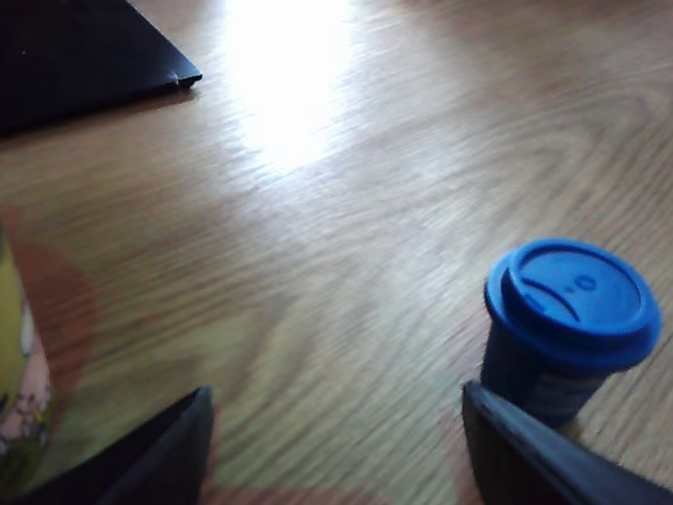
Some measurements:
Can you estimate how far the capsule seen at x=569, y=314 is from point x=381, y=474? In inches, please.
2.2 in
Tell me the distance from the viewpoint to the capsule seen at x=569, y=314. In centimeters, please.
12.4 cm
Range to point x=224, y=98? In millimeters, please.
262 mm
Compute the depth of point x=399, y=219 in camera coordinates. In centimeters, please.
20.6 cm
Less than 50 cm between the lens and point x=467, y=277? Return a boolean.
true
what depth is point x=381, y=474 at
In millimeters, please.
136 mm
